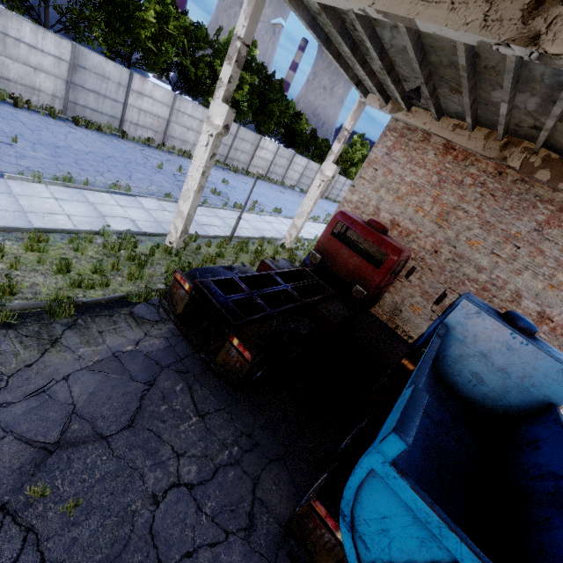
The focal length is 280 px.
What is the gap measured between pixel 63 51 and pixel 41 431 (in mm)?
18814

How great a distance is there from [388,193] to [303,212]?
4.13m

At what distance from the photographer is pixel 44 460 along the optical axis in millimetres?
3842

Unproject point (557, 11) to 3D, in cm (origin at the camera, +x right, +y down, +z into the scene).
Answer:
(388, -379, 396)

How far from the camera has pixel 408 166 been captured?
12227mm

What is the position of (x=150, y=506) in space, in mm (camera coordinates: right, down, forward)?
(-1844, 3172, 3973)

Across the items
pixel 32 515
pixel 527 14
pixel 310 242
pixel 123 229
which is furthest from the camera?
pixel 310 242

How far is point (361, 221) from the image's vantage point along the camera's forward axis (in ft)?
33.5

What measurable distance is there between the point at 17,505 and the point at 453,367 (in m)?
8.45

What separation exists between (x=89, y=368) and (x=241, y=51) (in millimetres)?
8245

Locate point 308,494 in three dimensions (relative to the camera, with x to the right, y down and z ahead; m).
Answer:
(0.46, 3.62, 4.78)

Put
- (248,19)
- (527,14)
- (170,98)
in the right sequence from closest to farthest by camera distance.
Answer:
1. (527,14)
2. (248,19)
3. (170,98)

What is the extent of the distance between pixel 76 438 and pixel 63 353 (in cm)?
167

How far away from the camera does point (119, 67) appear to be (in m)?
16.3

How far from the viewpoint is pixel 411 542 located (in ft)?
8.69

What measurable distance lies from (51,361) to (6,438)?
52.6 inches

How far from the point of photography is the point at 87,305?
6.25 metres

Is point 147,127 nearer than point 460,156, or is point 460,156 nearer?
point 460,156

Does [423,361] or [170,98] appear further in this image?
[170,98]

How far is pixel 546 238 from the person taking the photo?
9922mm

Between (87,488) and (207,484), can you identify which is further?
(207,484)

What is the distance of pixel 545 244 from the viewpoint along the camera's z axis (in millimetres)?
9953

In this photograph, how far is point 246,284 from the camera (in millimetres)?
7531
